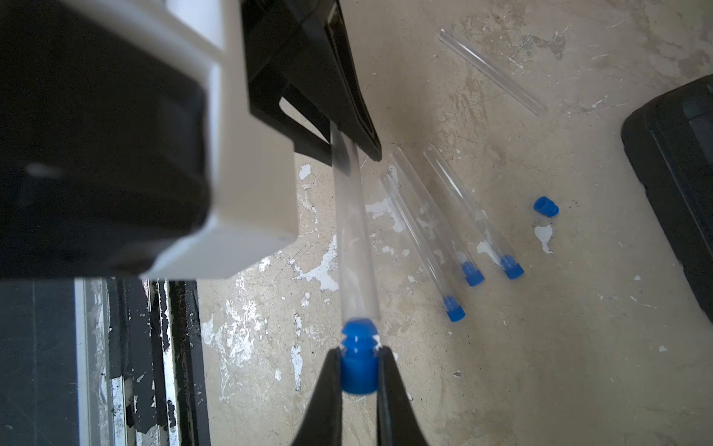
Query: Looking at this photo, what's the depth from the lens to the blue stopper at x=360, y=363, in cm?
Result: About 8.4 centimeters from the camera.
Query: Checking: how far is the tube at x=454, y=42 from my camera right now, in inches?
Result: Maybe 12.0 inches.
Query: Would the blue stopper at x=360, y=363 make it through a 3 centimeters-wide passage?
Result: yes
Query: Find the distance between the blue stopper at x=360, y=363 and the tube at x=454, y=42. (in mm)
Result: Around 353 millimeters, point to point.
